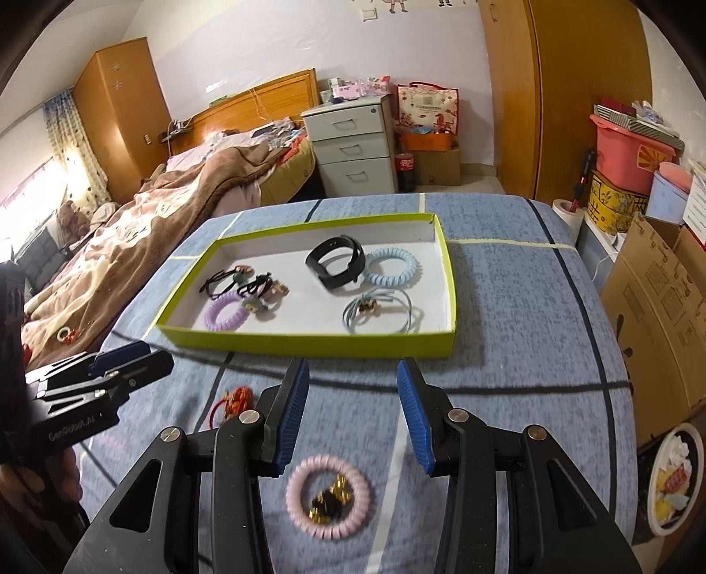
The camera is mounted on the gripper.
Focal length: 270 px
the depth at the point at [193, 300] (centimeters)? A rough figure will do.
28 centimeters
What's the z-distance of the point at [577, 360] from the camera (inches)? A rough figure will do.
6 inches
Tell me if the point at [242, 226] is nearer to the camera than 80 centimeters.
yes
